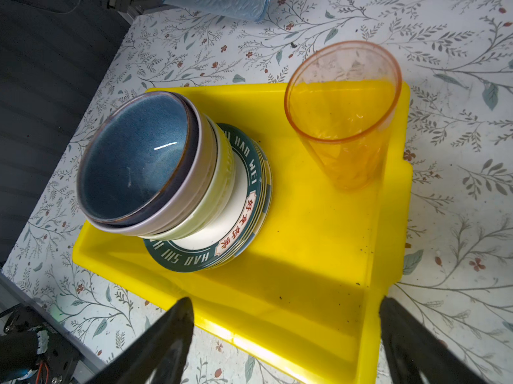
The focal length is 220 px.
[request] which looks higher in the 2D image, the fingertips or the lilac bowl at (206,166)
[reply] The lilac bowl at (206,166) is higher in the 2D image.
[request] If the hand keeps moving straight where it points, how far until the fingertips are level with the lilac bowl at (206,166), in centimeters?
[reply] Around 13.8 cm to go.
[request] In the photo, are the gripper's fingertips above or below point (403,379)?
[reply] The gripper's fingertips appear above point (403,379) in the photo.
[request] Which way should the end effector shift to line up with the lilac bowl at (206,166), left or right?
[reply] It's left for the lilac bowl at (206,166).
